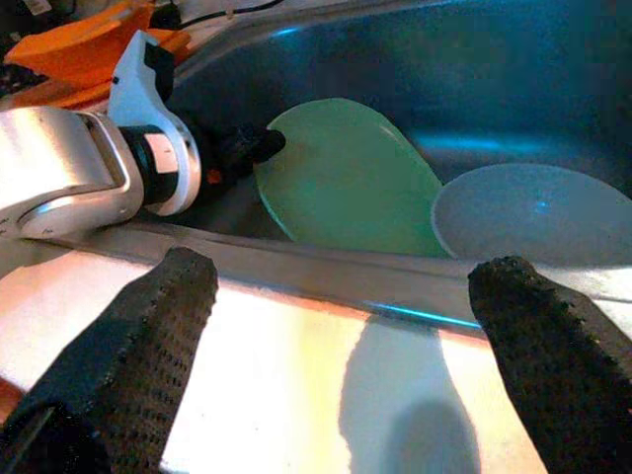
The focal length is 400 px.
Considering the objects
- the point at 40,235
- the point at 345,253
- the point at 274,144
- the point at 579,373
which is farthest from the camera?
the point at 274,144

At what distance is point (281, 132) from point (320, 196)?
0.069 metres

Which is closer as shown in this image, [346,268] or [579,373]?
[579,373]

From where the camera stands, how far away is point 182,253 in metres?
0.095

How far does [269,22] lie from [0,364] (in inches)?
17.63

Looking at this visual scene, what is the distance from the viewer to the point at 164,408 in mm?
73

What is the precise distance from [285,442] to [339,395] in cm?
2.1

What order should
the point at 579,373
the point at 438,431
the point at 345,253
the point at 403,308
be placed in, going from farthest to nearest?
the point at 345,253
the point at 403,308
the point at 438,431
the point at 579,373

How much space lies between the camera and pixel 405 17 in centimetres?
39.4

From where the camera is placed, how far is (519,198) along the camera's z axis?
347mm

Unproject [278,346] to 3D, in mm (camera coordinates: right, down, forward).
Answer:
(-12, 41, 143)

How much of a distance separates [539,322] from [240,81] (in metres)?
0.452

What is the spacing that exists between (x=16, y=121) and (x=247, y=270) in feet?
0.436

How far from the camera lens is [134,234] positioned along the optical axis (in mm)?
220

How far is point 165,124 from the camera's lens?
0.239m

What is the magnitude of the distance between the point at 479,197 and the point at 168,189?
0.269m

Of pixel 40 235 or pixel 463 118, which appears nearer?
pixel 40 235

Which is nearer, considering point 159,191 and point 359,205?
point 159,191

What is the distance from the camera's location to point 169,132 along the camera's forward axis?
239 mm

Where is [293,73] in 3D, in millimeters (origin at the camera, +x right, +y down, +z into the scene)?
(-22, -190, 471)

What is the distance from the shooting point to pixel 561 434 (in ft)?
0.232

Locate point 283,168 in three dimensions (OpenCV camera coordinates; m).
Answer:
(-0.025, -0.055, 0.339)

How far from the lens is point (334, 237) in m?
0.327
